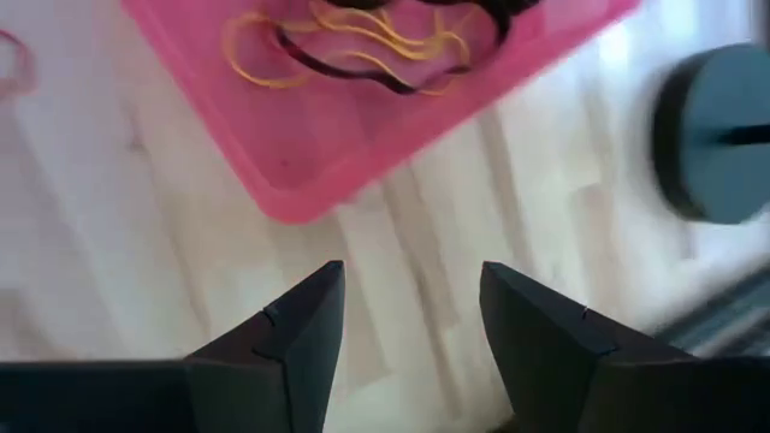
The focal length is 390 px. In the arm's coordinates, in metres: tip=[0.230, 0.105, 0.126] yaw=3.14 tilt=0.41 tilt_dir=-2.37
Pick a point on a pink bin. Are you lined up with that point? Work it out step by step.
Pink bin: at (311, 138)
Going straight down, the gripper lands at: (333, 229)
Offset right in the image: about -0.014 m
Offset up in the image: about 0.055 m
Image right, in the arm's axes = (cos(yaw), sin(yaw)) = (cos(3.14), sin(3.14)) = (-1.000, 0.002)
Image up, in the arm's axes = (-sin(yaw), cos(yaw)) = (-0.002, -1.000)
Move = offset right * image right + offset up * image up = -0.014 * (-1.000, 0.002) + 0.055 * (-0.002, -1.000) = (0.014, -0.055) m
Goal = tip + move = (0.230, 0.105) + (0.014, -0.055) = (0.244, 0.050) m
Length of the move = sqrt(0.014^2 + (-0.055)^2) = 0.057 m
Lined up (within 0.02 m)? 0.057 >= 0.02, so no
